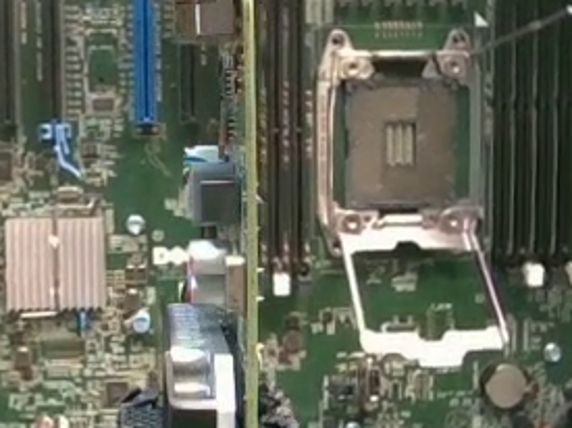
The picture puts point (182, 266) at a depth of 374 mm.
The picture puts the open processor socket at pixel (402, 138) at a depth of 385 mm.
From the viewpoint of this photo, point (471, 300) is 401 mm away.
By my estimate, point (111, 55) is 360 mm from the camera.
